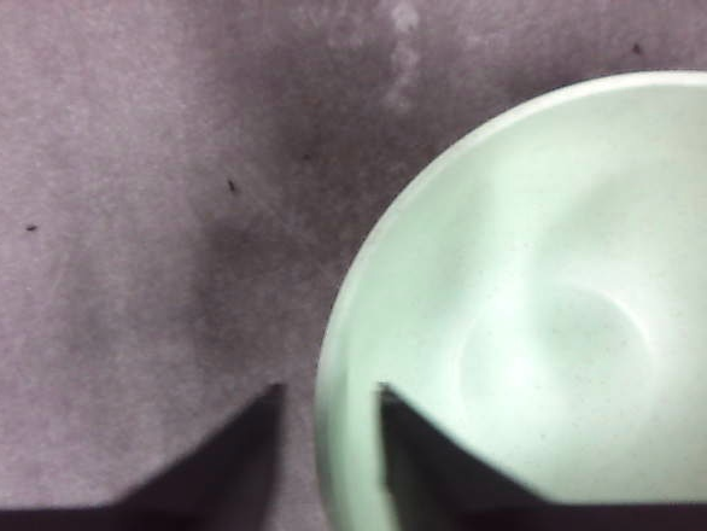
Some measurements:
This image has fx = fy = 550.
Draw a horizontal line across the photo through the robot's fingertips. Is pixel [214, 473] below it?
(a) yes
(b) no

a

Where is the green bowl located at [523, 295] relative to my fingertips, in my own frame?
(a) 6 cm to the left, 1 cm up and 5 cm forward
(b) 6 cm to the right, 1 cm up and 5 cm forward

b

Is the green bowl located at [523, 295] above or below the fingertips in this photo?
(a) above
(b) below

a

